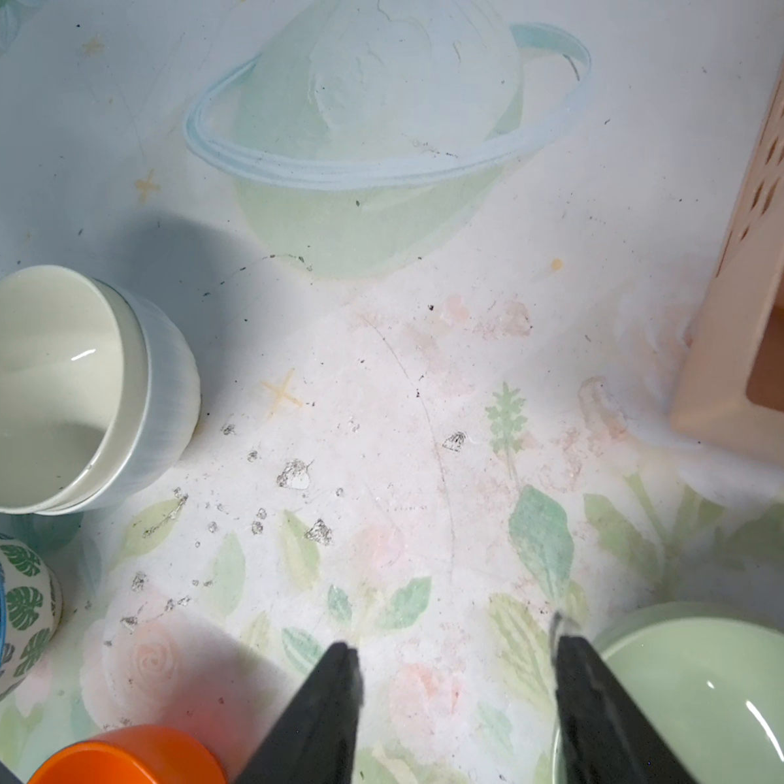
How far the fingers are from the pale green bowl at (749, 706)? In centimetres, please.
19.0 cm
